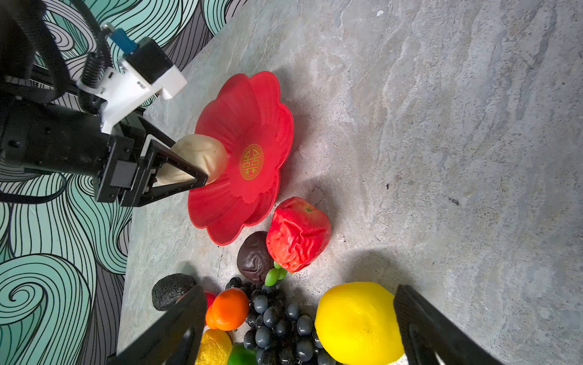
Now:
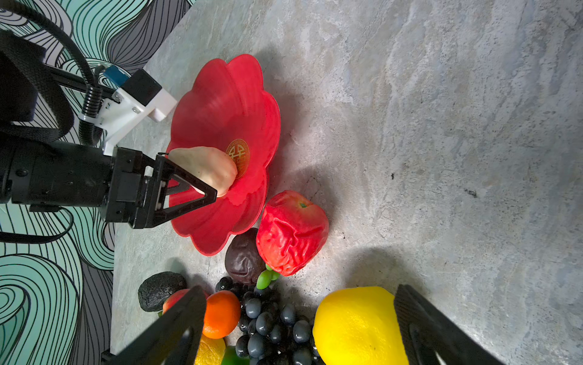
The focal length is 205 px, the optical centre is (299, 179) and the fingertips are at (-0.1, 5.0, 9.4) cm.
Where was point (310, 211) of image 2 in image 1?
[315, 215]
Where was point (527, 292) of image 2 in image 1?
[503, 287]
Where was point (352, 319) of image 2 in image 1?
[349, 306]
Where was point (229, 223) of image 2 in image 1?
[241, 218]
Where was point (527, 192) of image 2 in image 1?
[500, 201]
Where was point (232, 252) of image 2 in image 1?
[244, 251]
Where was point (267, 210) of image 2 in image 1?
[278, 212]
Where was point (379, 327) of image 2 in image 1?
[372, 313]
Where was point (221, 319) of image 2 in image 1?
[232, 312]
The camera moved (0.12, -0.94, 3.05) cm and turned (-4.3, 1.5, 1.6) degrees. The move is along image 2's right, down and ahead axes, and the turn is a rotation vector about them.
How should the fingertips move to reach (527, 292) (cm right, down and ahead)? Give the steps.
Same point in image 1: (503, 287)
Lens distortion: small
Without the rotation = (503, 287) rotated by (4.3, -1.5, -1.6) degrees = (489, 260)
Parallax in x = 489 − 527 = -38 px
Pixels from centre = 489 − 299 = 190 px
Depth = (focal length × move right − pixels from centre × move ahead) ÷ parallax = (205 × 0.12 − 190 × 3.05) ÷ (-38) = (24.6 − 579.5) ÷ (-38) = -554.9 ÷ (-38) = 14.6 cm
Right of the camera ≈ 16.3 cm
Down from the camera ≈ 7.5 cm
Offset = (right, down, depth) − fingertips = (16.3, 7.5, 14.6) − (-0.1, 5.0, 9.4) = (16.4, 2.5, 5.2) cm
Would the fingertips close on that exact spot? no
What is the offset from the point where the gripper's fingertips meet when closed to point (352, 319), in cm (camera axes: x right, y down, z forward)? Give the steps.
Same point in image 1: (349, 306)
Lens distortion: small
Without the rotation = (349, 306) rotated by (4.3, -1.5, -1.6) degrees = (345, 284)
Parallax in y = 284 − 319 = -35 px
Pixels from centre = 284 − 179 = 105 px
Depth = (focal length × move down − pixels from centre × move ahead) ÷ parallax = (205 × (-0.94) − 105 × 3.05) ÷ (-35) = (-192.7 − 320.25) ÷ (-35) = -512.95 ÷ (-35) = 14.7 cm
Right of the camera ≈ 3.8 cm
Down from the camera ≈ 9.4 cm
Offset = (right, down, depth) − fingertips = (3.8, 9.4, 14.7) − (-0.1, 5.0, 9.4) = (3.9, 4.4, 5.3) cm
Would the fingertips close on that exact spot? no
